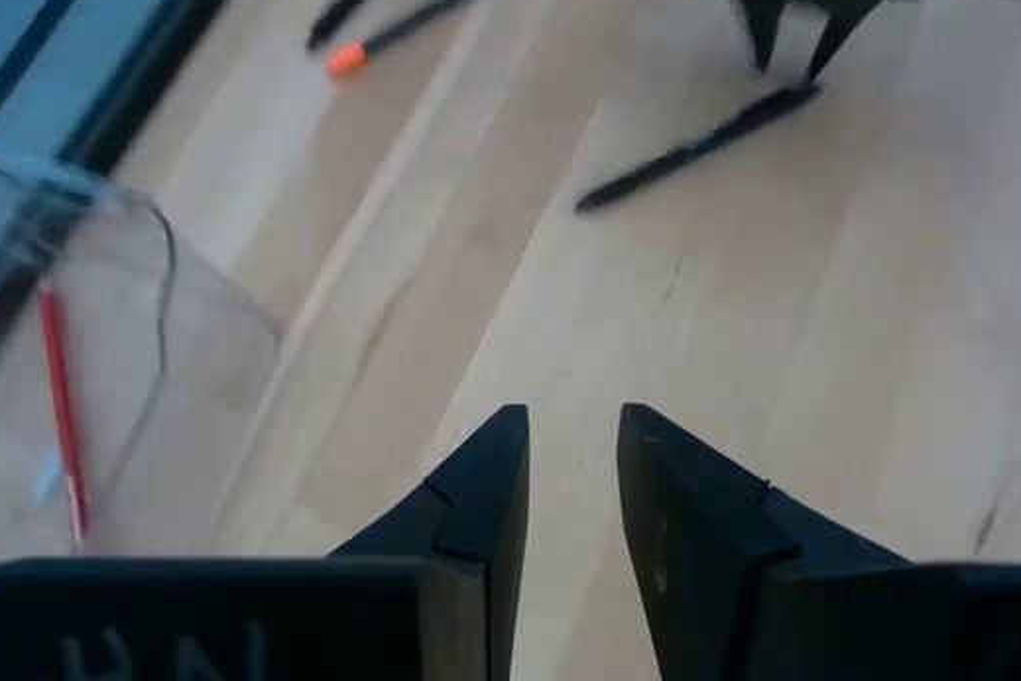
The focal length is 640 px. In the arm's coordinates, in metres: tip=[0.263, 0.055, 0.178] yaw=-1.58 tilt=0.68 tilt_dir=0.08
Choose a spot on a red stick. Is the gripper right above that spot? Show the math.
Red stick: at (48, 300)
Going straight down, the gripper lands at: (569, 510)
Offset right in the image ≈ -0.279 m
Offset up in the image ≈ 0.109 m
Image right, in the arm's axes = (cos(yaw), sin(yaw)) = (cos(-1.58), sin(-1.58)) = (-0.009, -1.000)
Image up, in the arm's axes = (-sin(yaw), cos(yaw)) = (1.000, -0.009)
Move = offset right * image right + offset up * image up = -0.279 * (-0.009, -1.000) + 0.109 * (1.000, -0.009) = (0.112, 0.278) m
Goal = tip + move = (0.263, 0.055) + (0.112, 0.278) = (0.375, 0.333) m
Length of the move = sqrt(0.112^2 + 0.278^2) = 0.300 m
Lined up (within 0.02 m)? 0.300 >= 0.02, so no
